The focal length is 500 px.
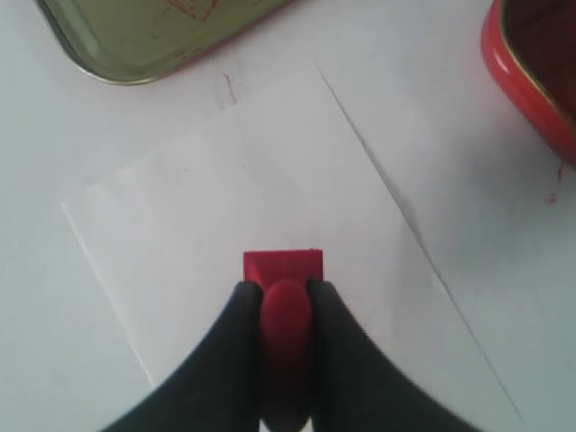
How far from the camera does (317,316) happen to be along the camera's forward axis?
0.325ft

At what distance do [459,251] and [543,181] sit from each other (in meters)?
0.037

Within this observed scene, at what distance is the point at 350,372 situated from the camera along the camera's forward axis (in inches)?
3.15

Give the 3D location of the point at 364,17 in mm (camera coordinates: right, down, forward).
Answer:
(27, -70, 175)

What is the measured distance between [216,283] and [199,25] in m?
0.092

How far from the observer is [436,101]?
17.4cm

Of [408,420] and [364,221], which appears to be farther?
[364,221]

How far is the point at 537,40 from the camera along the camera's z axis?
16.5 centimetres

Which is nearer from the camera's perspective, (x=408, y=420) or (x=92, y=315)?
(x=408, y=420)

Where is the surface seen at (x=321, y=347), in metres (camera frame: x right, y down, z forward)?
(0.006, 0.023, 0.092)

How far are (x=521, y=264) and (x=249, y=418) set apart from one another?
0.393 ft

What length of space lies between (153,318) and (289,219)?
5.8cm

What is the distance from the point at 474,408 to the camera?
0.172 metres

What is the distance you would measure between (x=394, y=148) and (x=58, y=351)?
0.446ft

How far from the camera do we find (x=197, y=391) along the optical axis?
75mm

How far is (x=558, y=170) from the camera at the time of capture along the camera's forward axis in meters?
0.172

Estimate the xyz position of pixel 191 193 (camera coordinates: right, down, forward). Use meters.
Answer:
(-0.034, -0.008, 0.176)

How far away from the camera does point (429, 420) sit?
0.223 feet

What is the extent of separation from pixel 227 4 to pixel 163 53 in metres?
0.029

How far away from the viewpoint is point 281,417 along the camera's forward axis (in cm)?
10.1
